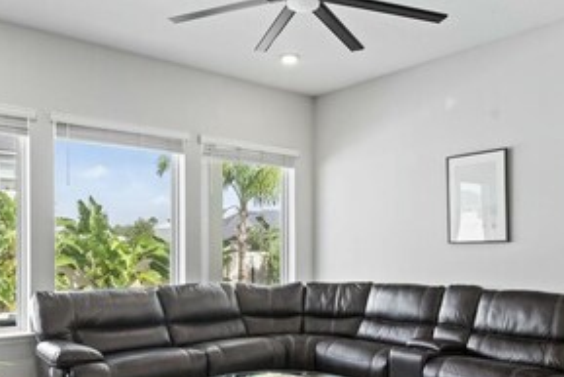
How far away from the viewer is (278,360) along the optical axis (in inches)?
182

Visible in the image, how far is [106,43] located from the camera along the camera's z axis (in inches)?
192

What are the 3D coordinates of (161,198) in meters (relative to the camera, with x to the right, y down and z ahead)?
(-1.13, 0.12, 5.25)

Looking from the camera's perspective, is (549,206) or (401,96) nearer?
(549,206)

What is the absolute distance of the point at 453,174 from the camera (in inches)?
193

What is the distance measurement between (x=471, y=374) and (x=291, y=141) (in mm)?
3420

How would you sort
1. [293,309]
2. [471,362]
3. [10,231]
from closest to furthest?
[471,362] < [10,231] < [293,309]

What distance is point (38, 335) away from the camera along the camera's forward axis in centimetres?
409

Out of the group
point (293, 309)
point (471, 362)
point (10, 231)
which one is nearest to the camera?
point (471, 362)

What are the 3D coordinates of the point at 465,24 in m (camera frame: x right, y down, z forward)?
(1.42, -1.23, 4.34)

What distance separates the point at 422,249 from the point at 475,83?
5.07 ft

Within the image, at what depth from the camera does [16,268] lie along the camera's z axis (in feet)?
14.4

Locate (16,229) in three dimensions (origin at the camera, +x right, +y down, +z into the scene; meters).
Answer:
(-2.09, 0.35, 4.43)

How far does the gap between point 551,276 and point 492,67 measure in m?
1.80

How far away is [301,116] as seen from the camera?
6329 millimetres

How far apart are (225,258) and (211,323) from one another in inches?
35.6

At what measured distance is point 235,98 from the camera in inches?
226

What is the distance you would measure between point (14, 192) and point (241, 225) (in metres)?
2.19

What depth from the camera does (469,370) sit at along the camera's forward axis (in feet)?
11.6

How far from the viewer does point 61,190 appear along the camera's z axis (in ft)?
15.3

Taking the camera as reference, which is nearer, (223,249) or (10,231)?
(10,231)

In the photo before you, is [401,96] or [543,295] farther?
[401,96]

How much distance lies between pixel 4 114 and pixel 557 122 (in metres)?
4.23
